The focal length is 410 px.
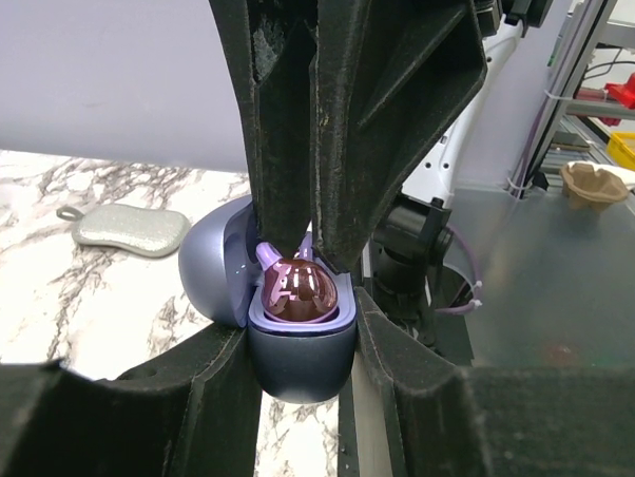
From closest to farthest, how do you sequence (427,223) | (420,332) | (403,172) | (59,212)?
(403,172) < (427,223) < (420,332) < (59,212)

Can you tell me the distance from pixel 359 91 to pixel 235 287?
0.057m

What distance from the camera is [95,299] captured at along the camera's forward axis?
1.636ft

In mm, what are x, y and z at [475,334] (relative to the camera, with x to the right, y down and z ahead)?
(194, 118, 501)

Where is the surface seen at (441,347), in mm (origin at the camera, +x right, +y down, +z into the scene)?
(146, 129, 482)

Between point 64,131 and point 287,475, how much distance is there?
717 millimetres

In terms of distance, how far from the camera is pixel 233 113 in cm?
72.2

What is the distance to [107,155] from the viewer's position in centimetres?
78.9

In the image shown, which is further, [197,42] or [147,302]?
[197,42]

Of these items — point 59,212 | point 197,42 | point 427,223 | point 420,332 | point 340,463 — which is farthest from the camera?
point 197,42

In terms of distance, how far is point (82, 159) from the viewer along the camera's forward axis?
732 mm

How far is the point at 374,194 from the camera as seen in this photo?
0.366 feet

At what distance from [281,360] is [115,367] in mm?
398

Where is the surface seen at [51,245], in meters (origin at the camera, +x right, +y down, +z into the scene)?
(-0.361, 0.010, 0.563)

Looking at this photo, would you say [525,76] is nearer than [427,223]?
No

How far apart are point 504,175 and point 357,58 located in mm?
750

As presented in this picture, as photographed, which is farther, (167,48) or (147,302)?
(167,48)

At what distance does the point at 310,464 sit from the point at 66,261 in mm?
405

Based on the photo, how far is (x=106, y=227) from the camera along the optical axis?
574 millimetres

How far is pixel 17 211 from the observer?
1.998 ft

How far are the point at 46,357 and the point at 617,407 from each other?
51.9cm

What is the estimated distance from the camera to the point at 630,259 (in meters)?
0.638

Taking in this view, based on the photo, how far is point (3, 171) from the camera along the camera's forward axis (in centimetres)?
68.6
